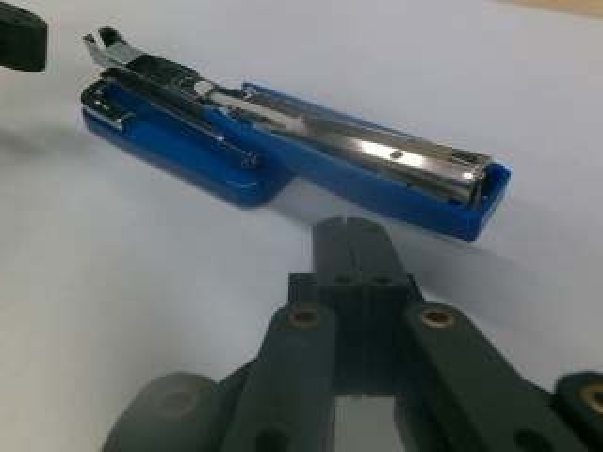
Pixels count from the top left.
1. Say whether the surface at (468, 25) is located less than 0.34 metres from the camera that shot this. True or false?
true
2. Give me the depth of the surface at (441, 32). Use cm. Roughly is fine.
Estimated at 25 centimetres.
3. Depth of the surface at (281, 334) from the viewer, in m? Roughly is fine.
It's roughly 0.06 metres from the lens.
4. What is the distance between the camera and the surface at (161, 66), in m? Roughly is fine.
Estimated at 0.19 metres.
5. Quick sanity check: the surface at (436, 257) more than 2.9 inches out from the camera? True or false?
true
